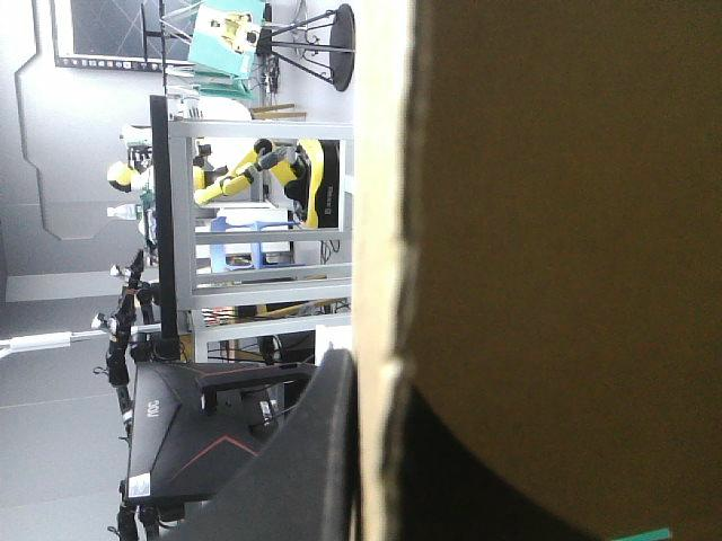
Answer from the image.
1. At what distance from the camera does the spot at pixel (557,211) appear (m)? Use a full sentence.
The spot at pixel (557,211) has a depth from the camera of 0.08 meters.
2. distance from camera to the spot at pixel (71,103) (m)? Use a full sentence.
From where the picture was taken, the spot at pixel (71,103) is about 5.20 meters away.
3. Find out if the spot at pixel (211,191) is farther than 2 meters from the camera
Return a boolean.
True
